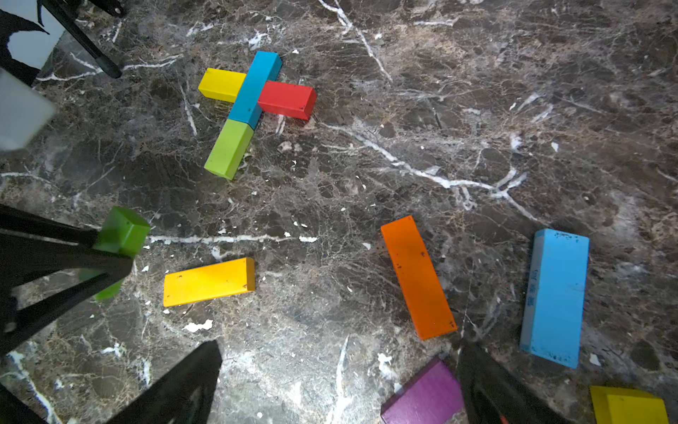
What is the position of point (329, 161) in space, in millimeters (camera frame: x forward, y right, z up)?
(249, -6, 55)

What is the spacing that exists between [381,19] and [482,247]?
0.263 m

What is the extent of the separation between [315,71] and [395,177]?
15.8 centimetres

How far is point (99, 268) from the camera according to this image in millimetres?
158

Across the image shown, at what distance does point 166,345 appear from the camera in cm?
23.6

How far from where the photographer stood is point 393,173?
231mm

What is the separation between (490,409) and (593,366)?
16.1 cm

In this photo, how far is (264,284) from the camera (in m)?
0.231

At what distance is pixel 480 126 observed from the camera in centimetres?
22.5

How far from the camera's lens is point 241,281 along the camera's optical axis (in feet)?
0.723

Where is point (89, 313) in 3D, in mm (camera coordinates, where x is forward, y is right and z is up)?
(264, -274, -99)

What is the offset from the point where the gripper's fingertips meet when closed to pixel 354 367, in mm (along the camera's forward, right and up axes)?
(103, 15, -66)

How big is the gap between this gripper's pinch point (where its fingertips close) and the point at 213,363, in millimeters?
48

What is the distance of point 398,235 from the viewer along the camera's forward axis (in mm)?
203

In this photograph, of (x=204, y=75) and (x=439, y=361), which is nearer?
(x=439, y=361)

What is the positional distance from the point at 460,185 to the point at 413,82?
116mm

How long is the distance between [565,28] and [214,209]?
0.395 m

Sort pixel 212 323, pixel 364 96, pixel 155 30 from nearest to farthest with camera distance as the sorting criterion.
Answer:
pixel 212 323 < pixel 364 96 < pixel 155 30

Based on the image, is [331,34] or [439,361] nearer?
[439,361]

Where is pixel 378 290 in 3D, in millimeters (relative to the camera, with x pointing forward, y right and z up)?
(209, 37, -59)

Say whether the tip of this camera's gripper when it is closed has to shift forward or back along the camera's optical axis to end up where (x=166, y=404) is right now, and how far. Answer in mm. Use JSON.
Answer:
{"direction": "back", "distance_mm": 29}

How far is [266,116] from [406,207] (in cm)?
19.0

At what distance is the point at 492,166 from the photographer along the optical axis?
8.43 inches

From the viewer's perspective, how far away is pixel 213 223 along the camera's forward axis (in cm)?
25.9

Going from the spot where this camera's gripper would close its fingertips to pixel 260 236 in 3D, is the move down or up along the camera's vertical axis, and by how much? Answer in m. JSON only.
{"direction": "up", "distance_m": 0.032}

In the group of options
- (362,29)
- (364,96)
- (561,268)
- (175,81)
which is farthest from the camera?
(175,81)
